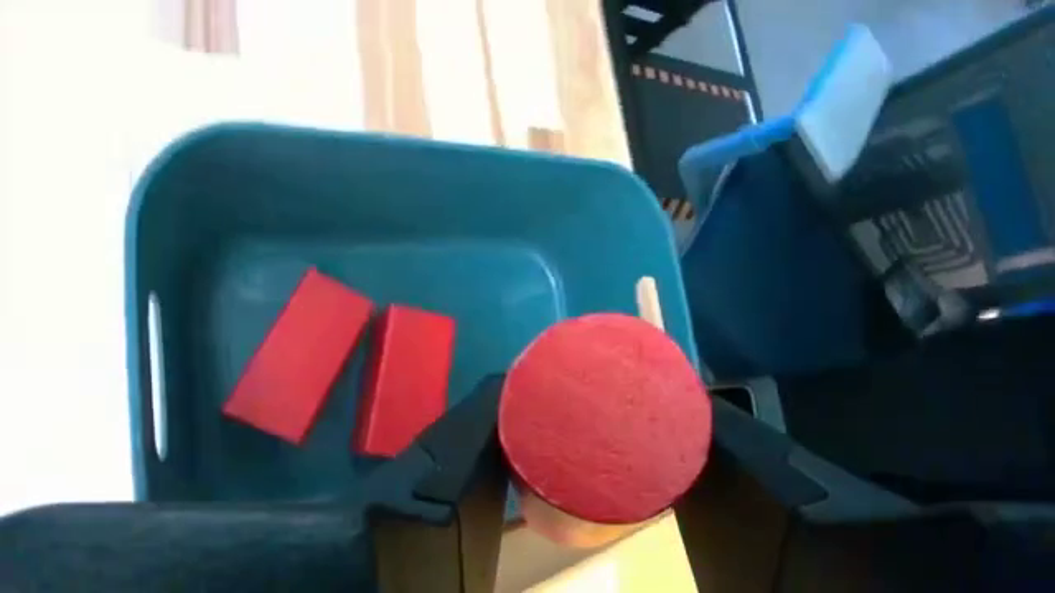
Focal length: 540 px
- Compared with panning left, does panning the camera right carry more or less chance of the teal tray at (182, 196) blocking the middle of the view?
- Less.
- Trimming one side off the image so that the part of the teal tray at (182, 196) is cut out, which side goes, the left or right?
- Left.
